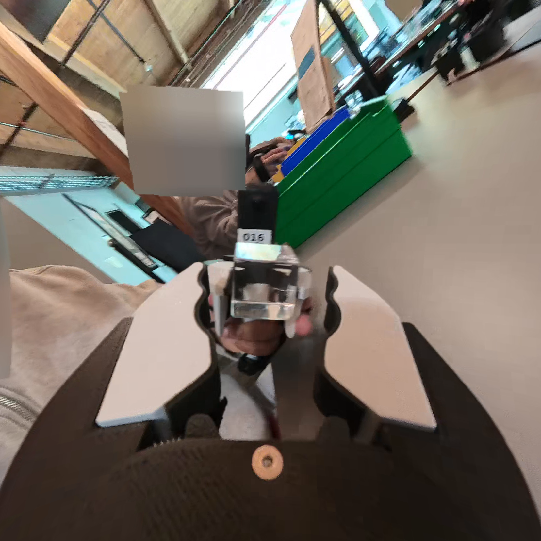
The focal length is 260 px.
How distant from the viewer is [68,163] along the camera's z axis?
4.987 metres

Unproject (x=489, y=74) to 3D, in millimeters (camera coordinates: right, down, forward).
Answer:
(370, -331, 464)

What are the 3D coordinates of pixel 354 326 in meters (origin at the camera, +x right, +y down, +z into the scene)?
(0.028, 0.019, 0.089)

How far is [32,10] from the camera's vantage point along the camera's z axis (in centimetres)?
166.9

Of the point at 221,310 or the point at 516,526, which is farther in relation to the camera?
the point at 221,310

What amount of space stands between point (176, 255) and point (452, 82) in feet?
3.666

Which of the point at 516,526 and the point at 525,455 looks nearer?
the point at 516,526

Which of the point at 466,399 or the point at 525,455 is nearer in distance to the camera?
the point at 466,399

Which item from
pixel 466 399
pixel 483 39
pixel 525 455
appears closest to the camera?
pixel 466 399

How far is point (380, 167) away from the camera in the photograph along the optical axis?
460 mm

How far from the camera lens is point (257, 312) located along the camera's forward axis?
0.161 meters

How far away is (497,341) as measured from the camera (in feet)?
0.508

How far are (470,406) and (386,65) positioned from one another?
11.108 ft

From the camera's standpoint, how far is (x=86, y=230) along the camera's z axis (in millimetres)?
4247

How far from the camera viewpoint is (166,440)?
0.210ft

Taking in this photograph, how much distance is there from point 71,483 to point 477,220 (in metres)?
0.305

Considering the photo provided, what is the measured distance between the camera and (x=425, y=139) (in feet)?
1.516

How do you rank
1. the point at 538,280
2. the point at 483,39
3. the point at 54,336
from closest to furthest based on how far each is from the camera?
the point at 538,280
the point at 54,336
the point at 483,39

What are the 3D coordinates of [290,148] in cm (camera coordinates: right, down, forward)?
(8.9, -54.4, 120.2)

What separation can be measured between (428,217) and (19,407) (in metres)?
0.416

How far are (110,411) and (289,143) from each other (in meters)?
1.321

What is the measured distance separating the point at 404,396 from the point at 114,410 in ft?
0.235

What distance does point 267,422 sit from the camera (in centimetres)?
30.6
